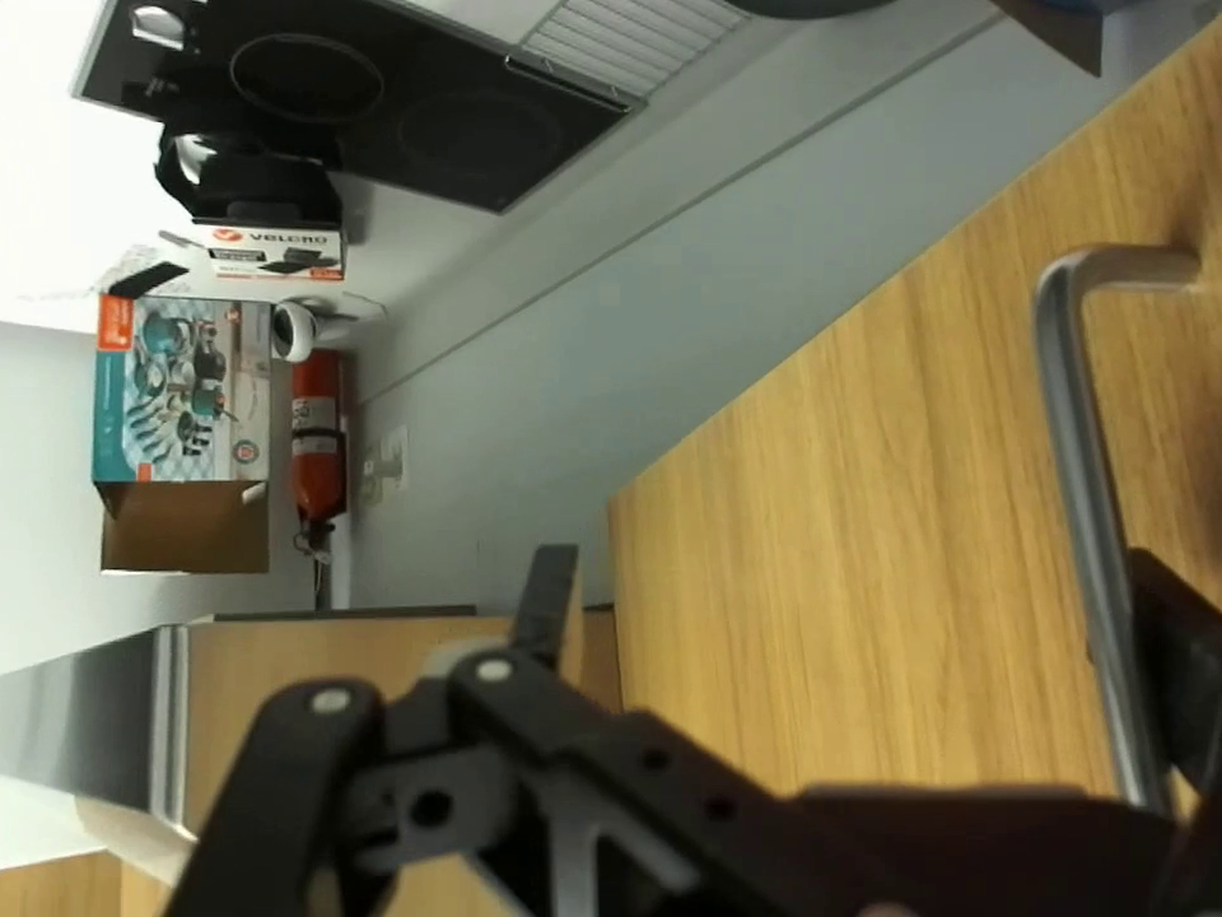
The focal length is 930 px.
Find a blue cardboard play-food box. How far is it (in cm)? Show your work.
Location: (185, 348)
Edges: (177, 570), (184, 298)
Span in the image = √((184 - 177)² + (570 - 298)²) = 272 px
Physical span ≈ 42.2 cm
Distance = focal length · physical span / span in the image = 930 · 42.2 / 272 = 144.3 cm
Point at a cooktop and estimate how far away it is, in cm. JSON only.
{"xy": [371, 91], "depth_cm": 96.4}
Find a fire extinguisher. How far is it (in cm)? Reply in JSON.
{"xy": [315, 454], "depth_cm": 168.5}
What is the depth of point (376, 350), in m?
1.626
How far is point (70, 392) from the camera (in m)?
1.528
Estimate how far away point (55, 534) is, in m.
1.487
